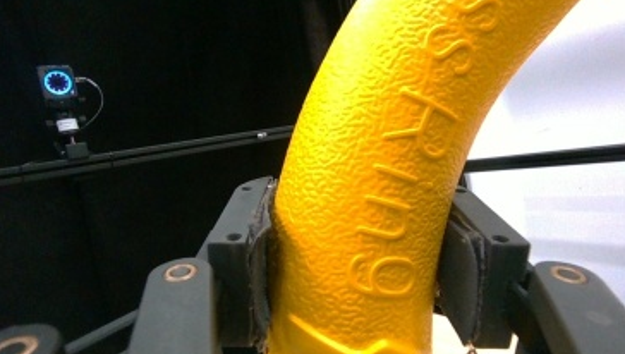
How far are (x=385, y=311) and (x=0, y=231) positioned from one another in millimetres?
1106

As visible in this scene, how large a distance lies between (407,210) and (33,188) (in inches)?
43.29

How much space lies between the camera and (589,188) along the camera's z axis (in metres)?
1.376

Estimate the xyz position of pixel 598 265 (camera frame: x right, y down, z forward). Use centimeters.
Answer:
(110.4, 34.2, 140.2)

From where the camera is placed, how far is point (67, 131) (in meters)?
0.922

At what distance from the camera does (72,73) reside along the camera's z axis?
0.918 meters

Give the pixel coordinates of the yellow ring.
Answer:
(368,207)

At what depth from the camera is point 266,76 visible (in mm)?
1333

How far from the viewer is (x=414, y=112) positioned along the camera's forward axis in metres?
0.073

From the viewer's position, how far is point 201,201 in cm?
116.2

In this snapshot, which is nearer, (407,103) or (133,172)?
(407,103)

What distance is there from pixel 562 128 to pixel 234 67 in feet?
4.131

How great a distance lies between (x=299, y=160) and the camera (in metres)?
0.081

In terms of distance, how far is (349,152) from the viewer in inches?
2.95

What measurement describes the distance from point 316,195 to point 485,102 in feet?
0.128

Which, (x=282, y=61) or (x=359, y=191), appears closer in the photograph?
(x=359, y=191)

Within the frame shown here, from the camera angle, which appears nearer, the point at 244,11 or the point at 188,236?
the point at 188,236

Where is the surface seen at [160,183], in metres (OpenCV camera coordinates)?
(-0.442, 0.018, 1.093)
